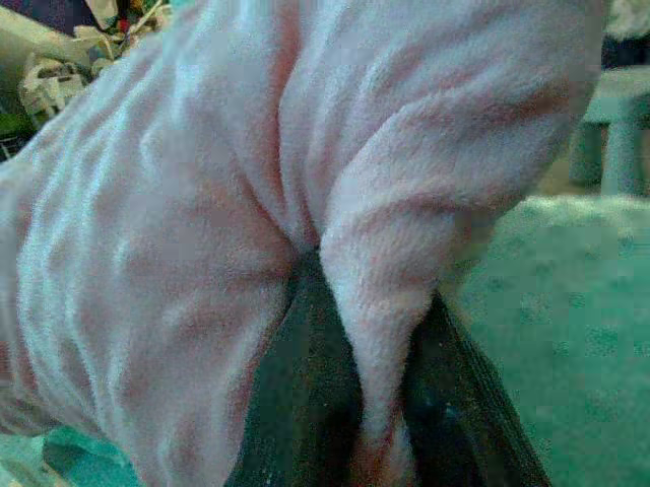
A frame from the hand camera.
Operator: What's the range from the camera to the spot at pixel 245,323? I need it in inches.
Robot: The depth is 3.6 inches.
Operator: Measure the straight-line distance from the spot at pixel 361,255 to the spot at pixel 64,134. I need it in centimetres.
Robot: The distance is about 12.1 centimetres.
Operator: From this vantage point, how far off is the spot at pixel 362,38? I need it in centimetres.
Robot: I'd say 7.9 centimetres.
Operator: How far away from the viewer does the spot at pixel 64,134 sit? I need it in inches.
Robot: The spot at pixel 64,134 sits about 5.3 inches away.
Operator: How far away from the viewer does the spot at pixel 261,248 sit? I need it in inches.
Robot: About 3.8 inches.
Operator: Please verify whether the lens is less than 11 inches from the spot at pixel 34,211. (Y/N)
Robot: Y
